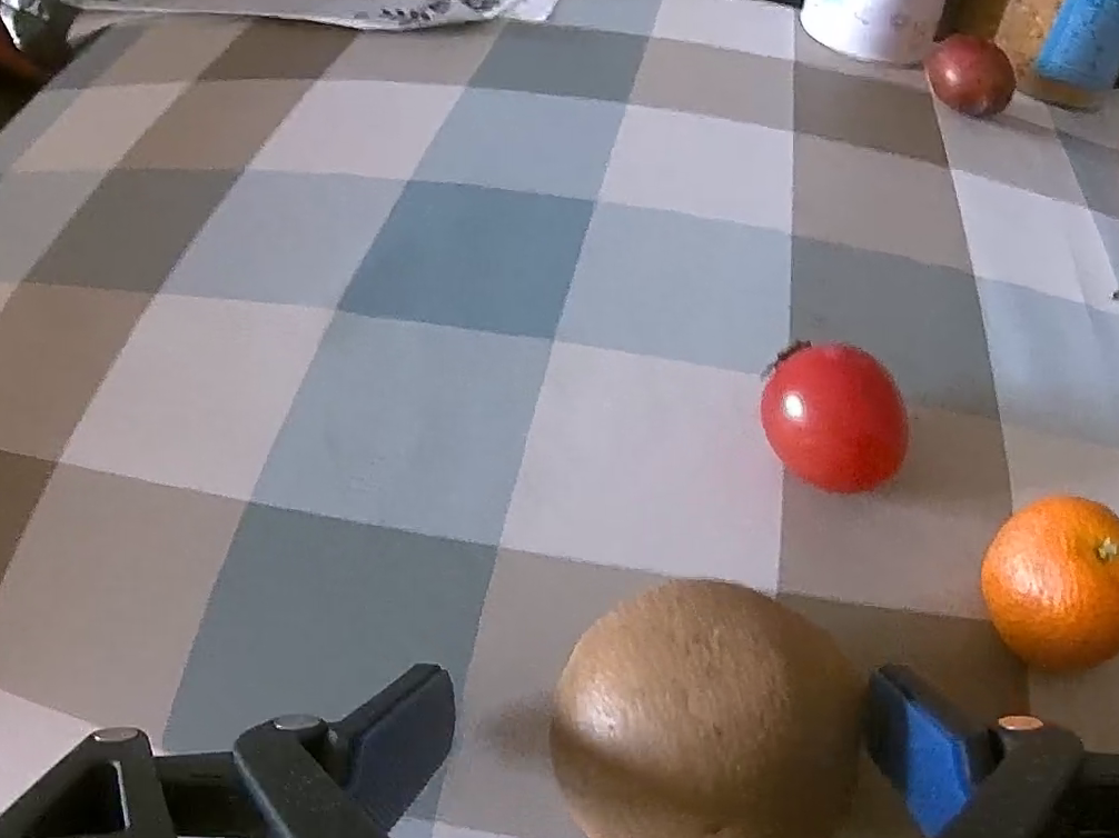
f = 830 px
Operator: Which way should I push the red tomato at (835, 418) to get it farther from the orange at (1063, 581): left or right, from the camera's view?
Robot: Left.
Operator: First claim: the brown kiwi at (712, 779) is nearer the camera than the red tomato at (835, 418). Second claim: the red tomato at (835, 418) is nearer the camera than the brown kiwi at (712, 779). Which is false, the second claim or the first claim?
Robot: The second claim.
Operator: With y growing downward, would a filter keeping objects whose y is smaller than the y of the brown kiwi at (712, 779) keep the red tomato at (835, 418)?
Robot: Yes.
Operator: To close the gap between the orange at (1063, 581) and the brown kiwi at (712, 779) by moving only the brown kiwi at (712, 779), which way should the arm slide it in the image, left or right?
Robot: Right.
Operator: To centre the red tomato at (835, 418) in the frame, would a right or left pan of the camera help?
Robot: Right.
